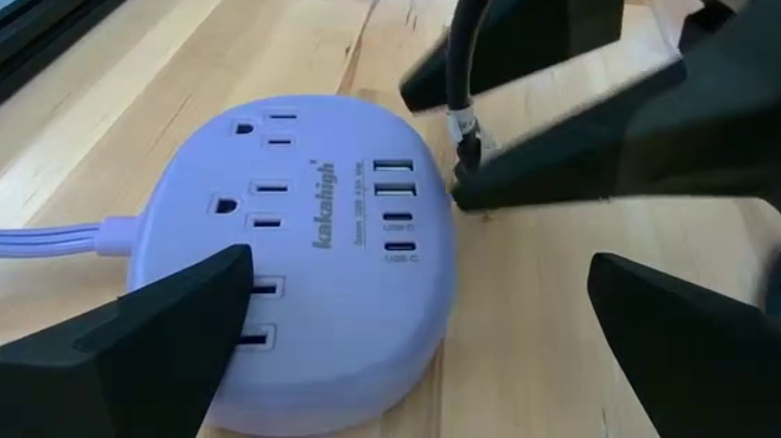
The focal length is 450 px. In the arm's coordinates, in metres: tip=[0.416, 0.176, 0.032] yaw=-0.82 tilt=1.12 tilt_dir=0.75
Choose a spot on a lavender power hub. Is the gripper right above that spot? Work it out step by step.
Lavender power hub: pixel (305, 250)
Spot straight below the gripper: (422, 280)
Error right in the image ≈ -0.030 m
Error up in the image ≈ 0.007 m
Image right, in the arm's axes = (cos(yaw), sin(yaw)) = (cos(-0.82), sin(-0.82)) = (0.682, -0.731)
Image up, in the arm's axes = (-sin(yaw), cos(yaw)) = (0.731, 0.682)
Move = error right × image right + error up × image up = -0.030 × (0.682, -0.731) + 0.007 × (0.731, 0.682) = (-0.015, 0.027) m
Goal = tip + move = (0.416, 0.176) + (-0.015, 0.027) = (0.401, 0.203) m
Length of the move = √((-0.015)² + 0.027²) = 0.031 m
Lined up (within 0.02 m)? 0.031 ≥ 0.02, so no
